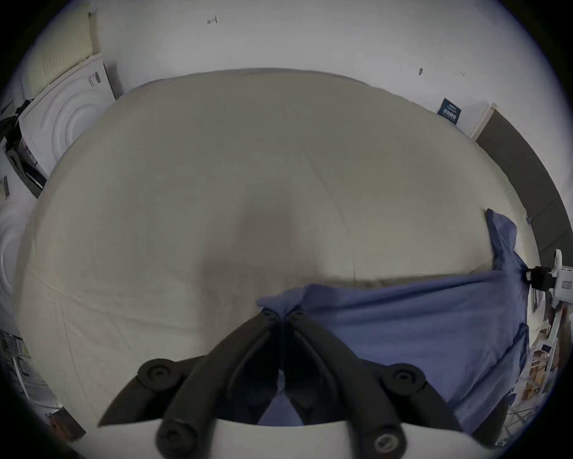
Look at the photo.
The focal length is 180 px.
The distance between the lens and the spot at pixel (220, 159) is 8.1 in.
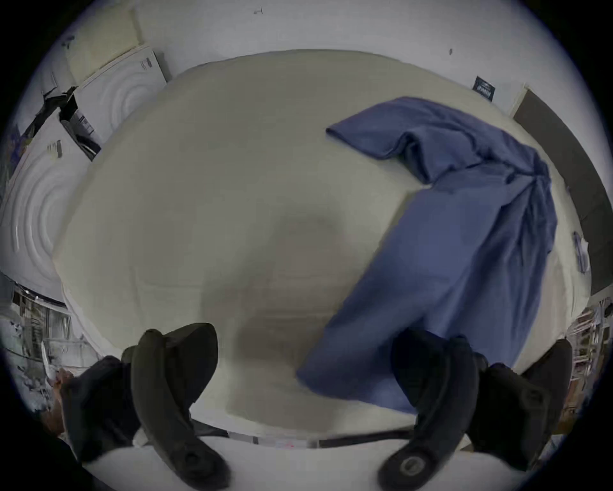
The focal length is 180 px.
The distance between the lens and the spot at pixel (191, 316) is 4.4 in.
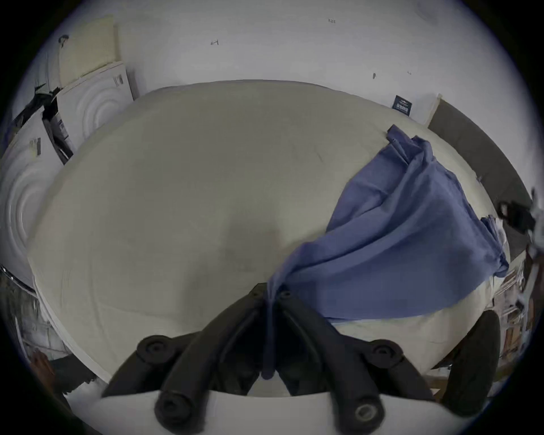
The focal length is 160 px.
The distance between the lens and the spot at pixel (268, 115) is 12.0 in.
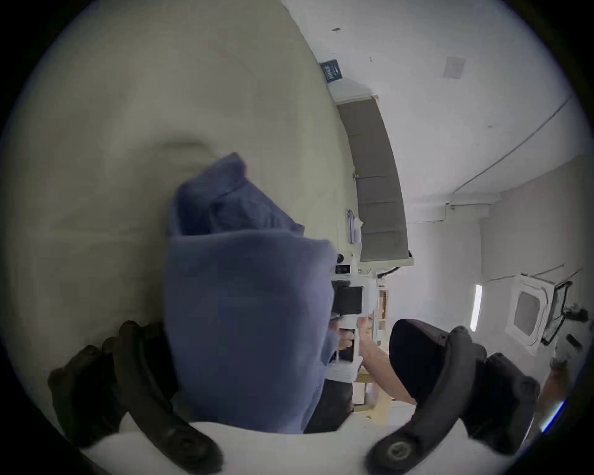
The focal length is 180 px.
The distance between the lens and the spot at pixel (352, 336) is 10.1 in.
